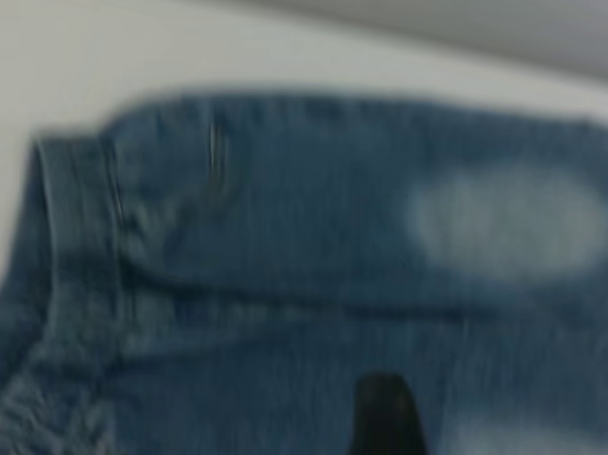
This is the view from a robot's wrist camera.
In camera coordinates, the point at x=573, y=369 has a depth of 51.9cm.
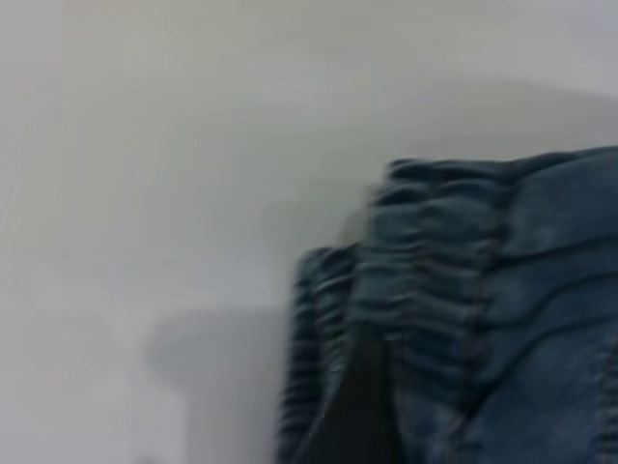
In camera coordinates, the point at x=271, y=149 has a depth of 24.0cm.
